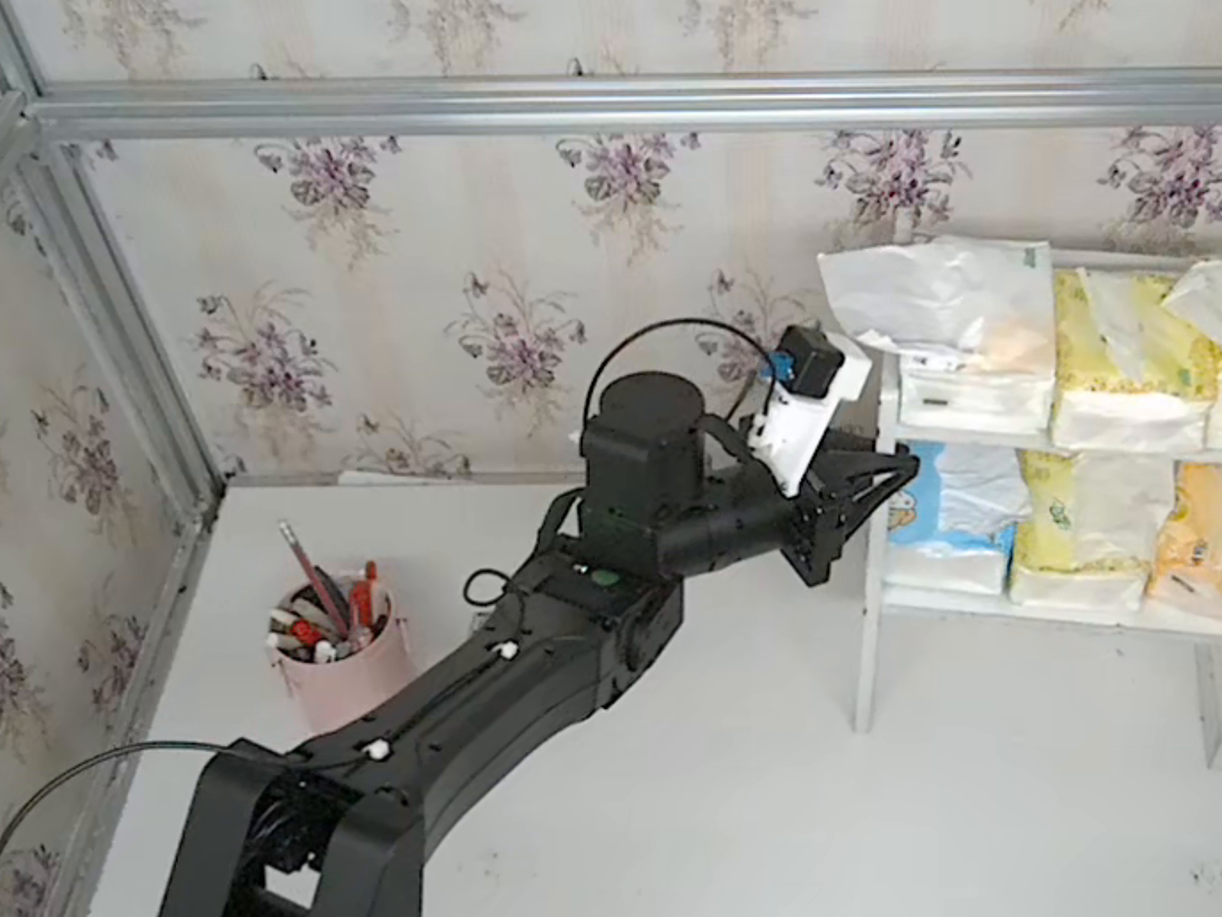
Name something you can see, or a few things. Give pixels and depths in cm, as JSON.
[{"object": "red pencil", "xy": [320, 576], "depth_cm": 99.4}]
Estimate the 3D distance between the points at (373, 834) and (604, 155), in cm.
68.7
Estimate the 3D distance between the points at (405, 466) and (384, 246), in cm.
23.9
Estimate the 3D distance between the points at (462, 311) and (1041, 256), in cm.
53.4
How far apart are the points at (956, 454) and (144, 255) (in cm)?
68.7
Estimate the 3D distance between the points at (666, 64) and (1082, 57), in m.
0.310
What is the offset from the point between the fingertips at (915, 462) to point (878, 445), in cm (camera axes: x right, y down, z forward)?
-2.5, -0.9, -2.0
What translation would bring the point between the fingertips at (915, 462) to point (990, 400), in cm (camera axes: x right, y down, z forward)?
3.8, -3.1, -5.7
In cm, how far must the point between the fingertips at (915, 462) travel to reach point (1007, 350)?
9.5
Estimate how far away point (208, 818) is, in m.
0.512
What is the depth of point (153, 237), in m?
1.056
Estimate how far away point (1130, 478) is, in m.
0.946
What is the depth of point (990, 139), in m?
1.027
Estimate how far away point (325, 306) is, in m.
1.106
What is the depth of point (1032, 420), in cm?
77.6
